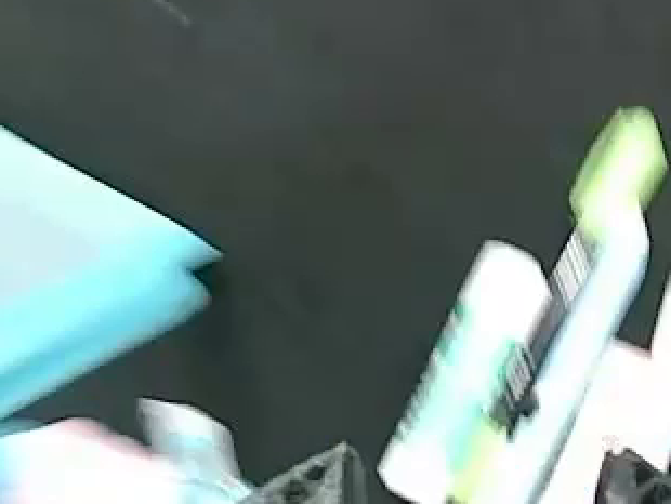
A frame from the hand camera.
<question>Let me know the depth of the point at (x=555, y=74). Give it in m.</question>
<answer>0.35 meters</answer>
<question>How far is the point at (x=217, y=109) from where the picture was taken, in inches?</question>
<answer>14 inches</answer>
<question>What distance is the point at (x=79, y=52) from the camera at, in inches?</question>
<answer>14 inches</answer>
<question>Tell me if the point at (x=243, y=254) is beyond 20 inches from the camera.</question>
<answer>no</answer>
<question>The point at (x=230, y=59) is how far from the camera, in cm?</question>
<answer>35 centimeters</answer>
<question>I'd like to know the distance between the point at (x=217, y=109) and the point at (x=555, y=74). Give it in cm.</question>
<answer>12 centimeters</answer>
